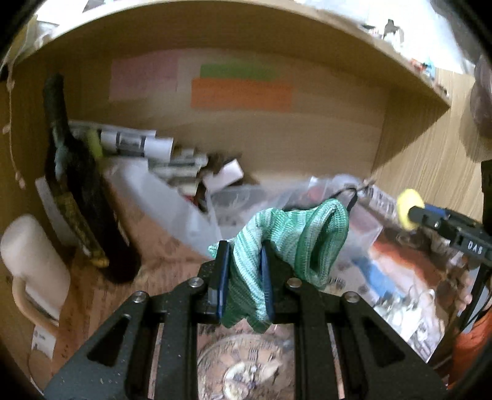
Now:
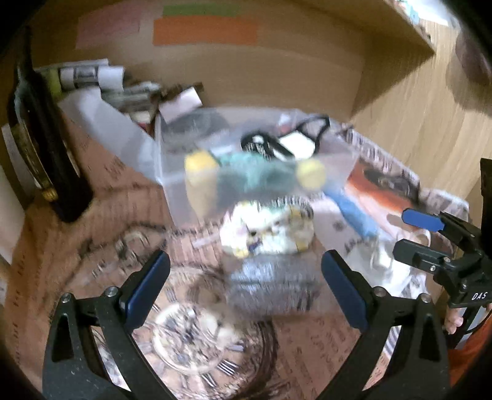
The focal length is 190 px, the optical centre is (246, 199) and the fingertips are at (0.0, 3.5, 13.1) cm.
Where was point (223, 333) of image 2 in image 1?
[278, 379]
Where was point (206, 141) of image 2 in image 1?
[248, 212]
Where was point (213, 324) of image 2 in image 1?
[271, 374]
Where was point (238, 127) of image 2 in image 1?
[276, 198]
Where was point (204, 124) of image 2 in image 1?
[245, 196]
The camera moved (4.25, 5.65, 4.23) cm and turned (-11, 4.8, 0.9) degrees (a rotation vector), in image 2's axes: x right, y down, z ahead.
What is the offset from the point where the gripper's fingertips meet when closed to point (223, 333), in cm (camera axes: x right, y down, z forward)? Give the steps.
Match in image 1: (278, 379)
Lens distortion: too large to triangulate
Depth ≈ 12.0 cm
Right of the camera ≈ -1.8 cm
Down from the camera ≈ 10.5 cm
Offset = (right, down, depth) - fingertips = (-1.8, 10.5, 12.0) - (0.0, 3.5, 13.1) = (-1.8, 7.0, -1.1) cm
Would the fingertips close on that exact spot? no
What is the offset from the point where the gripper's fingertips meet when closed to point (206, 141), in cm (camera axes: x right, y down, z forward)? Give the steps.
Match in image 1: (248, 212)
Lens distortion: too large to triangulate
Depth ≈ 31.7 cm
Right of the camera ≈ -6.9 cm
Down from the camera ≈ -10.1 cm
Offset = (right, down, depth) - fingertips = (-6.9, -10.1, 31.7) - (0.0, 3.5, 13.1) = (-6.9, -13.6, 18.6) cm
Would the fingertips close on that exact spot? no
